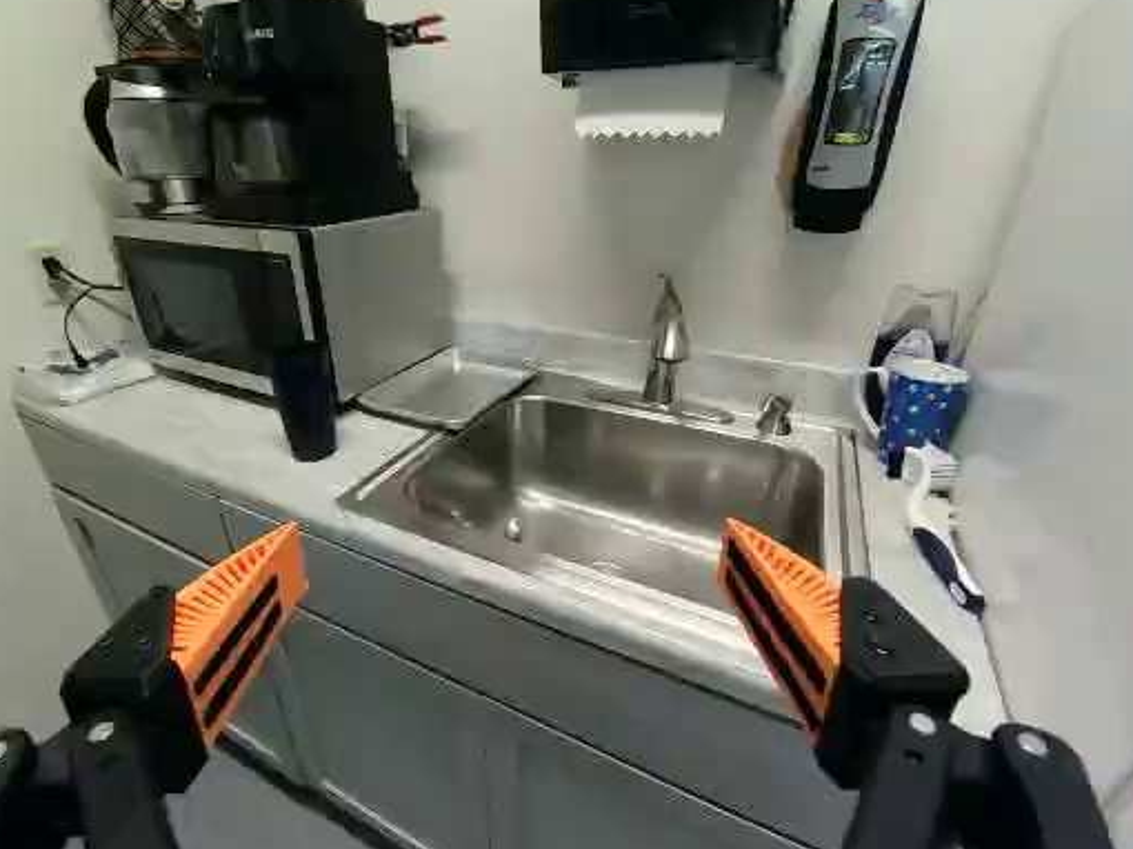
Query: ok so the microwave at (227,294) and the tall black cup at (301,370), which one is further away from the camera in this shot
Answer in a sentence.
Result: Between the microwave at (227,294) and the tall black cup at (301,370), the greater distance from the camera belongs to the microwave.
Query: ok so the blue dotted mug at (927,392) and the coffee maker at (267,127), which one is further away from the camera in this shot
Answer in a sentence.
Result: Between the blue dotted mug at (927,392) and the coffee maker at (267,127), the greater distance from the camera belongs to the coffee maker.
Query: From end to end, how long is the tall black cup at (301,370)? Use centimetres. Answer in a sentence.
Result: In real life, the tall black cup at (301,370) is about 17.6 cm long.
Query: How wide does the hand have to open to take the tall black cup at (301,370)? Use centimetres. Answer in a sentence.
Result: The span of the tall black cup at (301,370) from edge to edge is 8.5 cm.
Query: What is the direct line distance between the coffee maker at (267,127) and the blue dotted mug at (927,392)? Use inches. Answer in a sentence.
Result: The coffee maker at (267,127) and the blue dotted mug at (927,392) sit about 42.6 in from each other.
